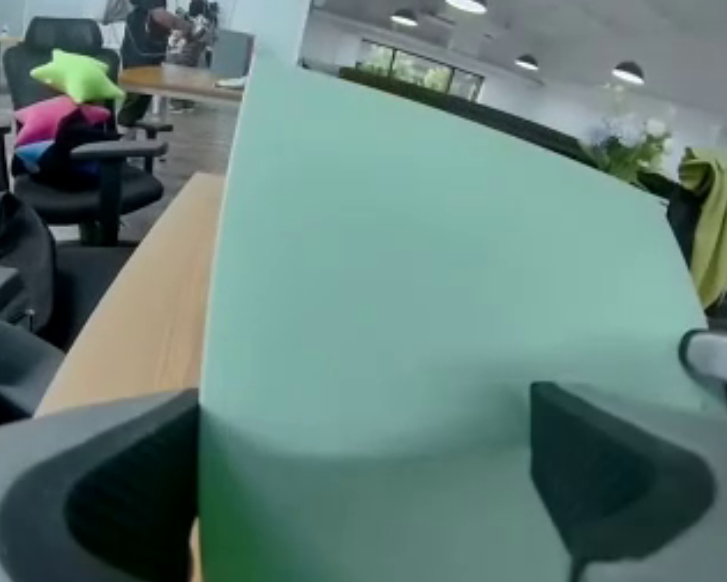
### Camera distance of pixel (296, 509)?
Roughly 80mm.

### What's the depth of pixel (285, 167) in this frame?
Roughly 101mm.

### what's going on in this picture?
a gripper is up close to a big pale green panel in an office, with a wooden surface, chairs and hanging lamps around it.

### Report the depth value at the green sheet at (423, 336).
Roughly 104mm.

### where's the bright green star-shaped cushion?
it's on a black office chair, on top of a pink cushion.

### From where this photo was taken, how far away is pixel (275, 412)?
Roughly 85mm.

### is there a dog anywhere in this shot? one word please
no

